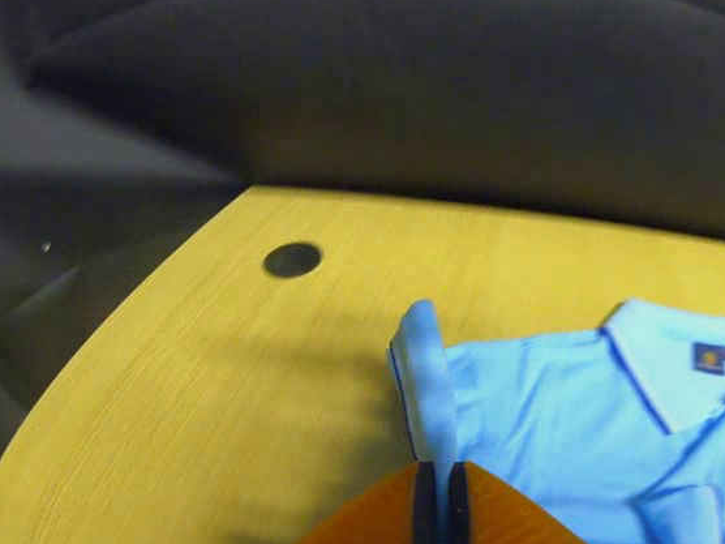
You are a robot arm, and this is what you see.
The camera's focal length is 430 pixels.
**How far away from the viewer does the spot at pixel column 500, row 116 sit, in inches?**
In this image, the depth of the spot at pixel column 500, row 116 is roughly 12.0 in.

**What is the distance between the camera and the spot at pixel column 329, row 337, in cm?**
From where the picture was taken, the spot at pixel column 329, row 337 is about 29.6 cm away.

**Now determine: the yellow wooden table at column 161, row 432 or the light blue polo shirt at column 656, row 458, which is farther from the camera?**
Of the yellow wooden table at column 161, row 432 and the light blue polo shirt at column 656, row 458, the more distant from the viewpoint is the yellow wooden table.

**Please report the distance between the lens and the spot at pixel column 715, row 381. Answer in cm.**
From where the picture was taken, the spot at pixel column 715, row 381 is about 20.1 cm away.

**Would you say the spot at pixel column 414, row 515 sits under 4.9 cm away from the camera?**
no

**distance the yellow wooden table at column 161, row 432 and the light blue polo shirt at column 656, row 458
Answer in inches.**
The segment joining the yellow wooden table at column 161, row 432 and the light blue polo shirt at column 656, row 458 has a length of 12.1 in.

